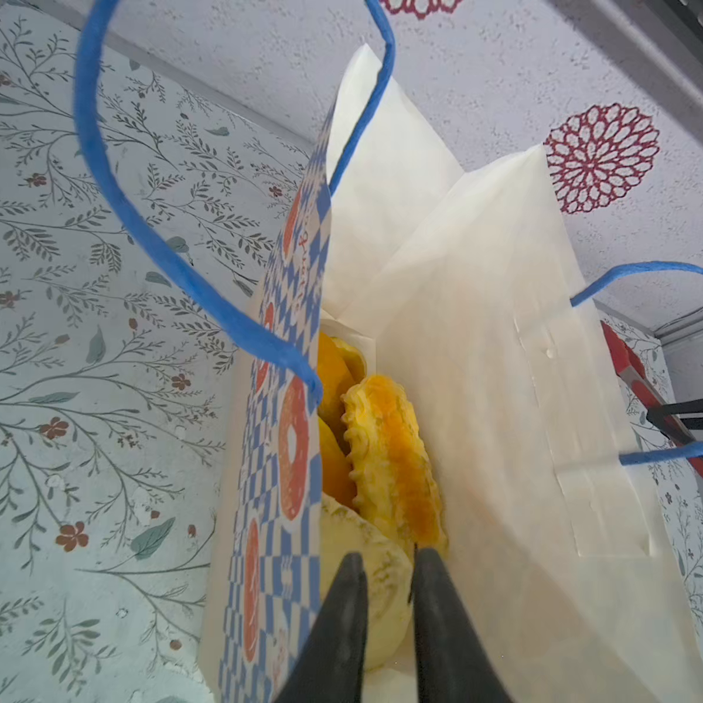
Prompt: gripper has to go left to reach the paper bag at 449,282? Reply YES or NO.
Response: NO.

Prompt: Would the hand remain short of the fake bread at 399,504 following a 7 centimetres forward move along its axis? Reply YES or NO.
Response: YES.

Prompt: Would a 9 centimetres advance of the TCP along its approach vector fall short of the paper bag at 449,282? Reply YES or NO.
Response: YES.

Prompt: How far do the fingertips need to slide left or right to match up with the fake bread at 399,504? (Unit: centimeters) Tell me briefly.
Response: Taken left-right from the claw, the fake bread at 399,504 is located 0.5 centimetres right.

